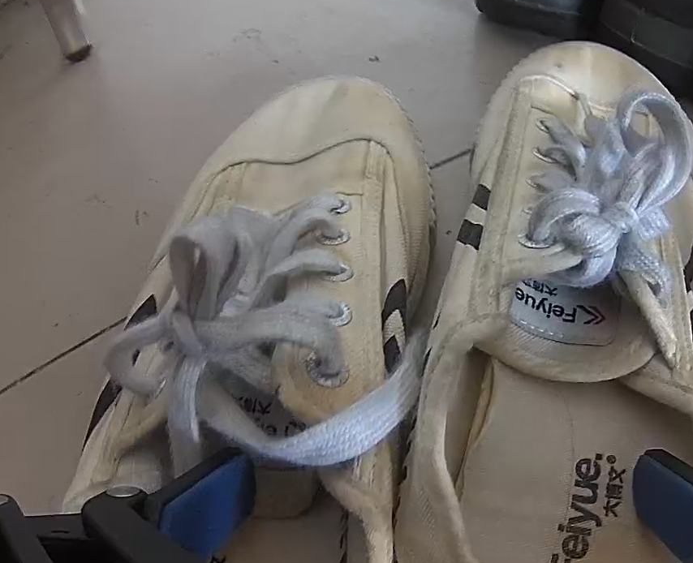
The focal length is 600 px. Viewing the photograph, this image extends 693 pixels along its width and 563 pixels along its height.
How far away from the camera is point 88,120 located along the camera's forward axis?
0.976 feet

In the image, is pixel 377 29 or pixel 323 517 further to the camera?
pixel 377 29

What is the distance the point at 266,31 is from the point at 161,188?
0.396 ft

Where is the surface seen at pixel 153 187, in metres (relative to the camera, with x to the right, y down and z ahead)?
(-0.086, -0.041, 0.256)

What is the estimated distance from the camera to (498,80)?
0.870ft

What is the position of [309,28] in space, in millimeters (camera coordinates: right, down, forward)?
(-24, -138, 312)

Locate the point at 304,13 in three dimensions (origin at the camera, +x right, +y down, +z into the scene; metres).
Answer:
(-0.028, -0.152, 0.323)

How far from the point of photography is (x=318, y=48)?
0.981 ft

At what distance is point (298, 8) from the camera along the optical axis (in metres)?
0.33

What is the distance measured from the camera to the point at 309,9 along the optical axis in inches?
12.82

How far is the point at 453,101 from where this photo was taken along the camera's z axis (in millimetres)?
259

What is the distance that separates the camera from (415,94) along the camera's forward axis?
0.868ft

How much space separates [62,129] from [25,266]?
92 millimetres

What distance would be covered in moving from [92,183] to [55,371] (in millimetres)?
97

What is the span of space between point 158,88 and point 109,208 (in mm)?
84

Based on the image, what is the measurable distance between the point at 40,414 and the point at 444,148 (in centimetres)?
18.9

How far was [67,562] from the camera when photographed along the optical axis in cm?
7.8

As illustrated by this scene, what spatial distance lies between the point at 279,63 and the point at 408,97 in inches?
2.98

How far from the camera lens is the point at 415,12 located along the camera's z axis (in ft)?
1.01
